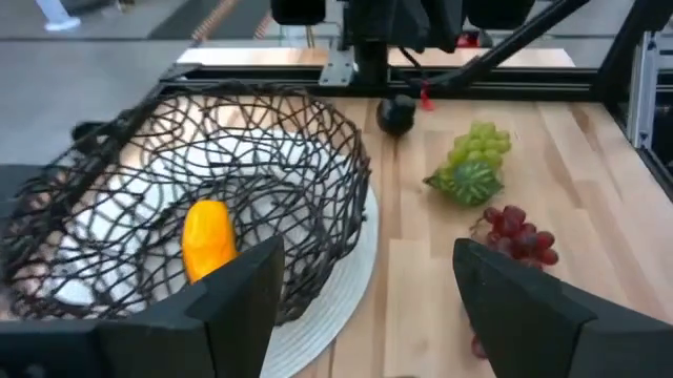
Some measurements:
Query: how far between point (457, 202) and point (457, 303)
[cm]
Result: I get 12.0 cm.
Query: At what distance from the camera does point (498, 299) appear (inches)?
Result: Approximately 3.2 in.
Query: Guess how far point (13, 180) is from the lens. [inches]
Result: It's about 67.8 in away.
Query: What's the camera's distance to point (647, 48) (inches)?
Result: About 17.4 in.
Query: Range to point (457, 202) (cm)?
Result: 38.5 cm, roughly.
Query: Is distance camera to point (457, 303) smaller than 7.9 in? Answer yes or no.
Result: No.
